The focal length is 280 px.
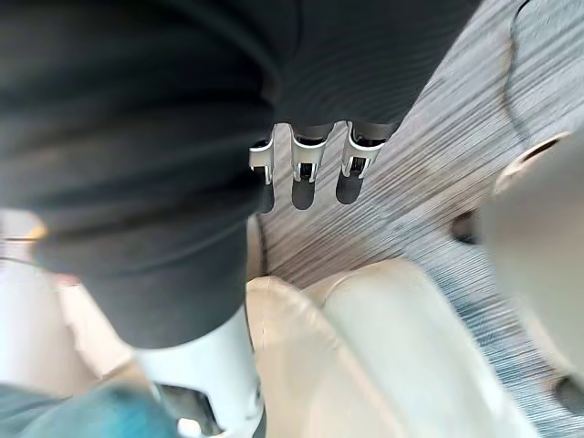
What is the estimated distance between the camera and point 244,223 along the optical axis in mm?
73

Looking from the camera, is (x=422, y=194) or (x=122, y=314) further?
(x=422, y=194)

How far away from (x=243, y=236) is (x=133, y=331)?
35 millimetres

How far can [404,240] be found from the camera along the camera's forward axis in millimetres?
558

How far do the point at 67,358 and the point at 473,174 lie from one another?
3.707 feet

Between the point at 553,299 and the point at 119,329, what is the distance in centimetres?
25.2

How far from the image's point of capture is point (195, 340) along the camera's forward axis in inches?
2.75

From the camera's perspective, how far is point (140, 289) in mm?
63

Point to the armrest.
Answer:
(365, 347)

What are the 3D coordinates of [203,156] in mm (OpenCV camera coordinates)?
(-16, -15, 55)

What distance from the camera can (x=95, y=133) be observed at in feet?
0.152

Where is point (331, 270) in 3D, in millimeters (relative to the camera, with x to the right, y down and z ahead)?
(110, 94, 644)

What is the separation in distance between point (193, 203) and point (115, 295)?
28 millimetres

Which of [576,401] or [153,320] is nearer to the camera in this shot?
[153,320]

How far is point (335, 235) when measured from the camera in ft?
2.084

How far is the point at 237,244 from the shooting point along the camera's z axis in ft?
0.238

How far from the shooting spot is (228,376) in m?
0.078

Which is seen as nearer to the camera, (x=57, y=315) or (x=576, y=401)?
(x=576, y=401)
